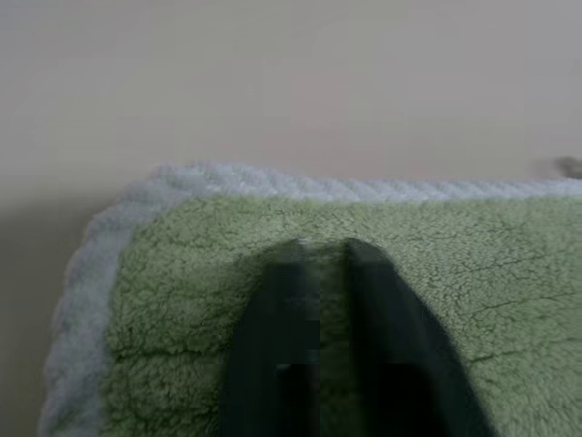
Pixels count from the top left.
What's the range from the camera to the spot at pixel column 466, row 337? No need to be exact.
9 centimetres
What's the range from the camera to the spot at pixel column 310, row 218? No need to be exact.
10 centimetres
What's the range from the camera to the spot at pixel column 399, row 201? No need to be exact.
11 centimetres
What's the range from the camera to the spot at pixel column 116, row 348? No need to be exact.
7 centimetres
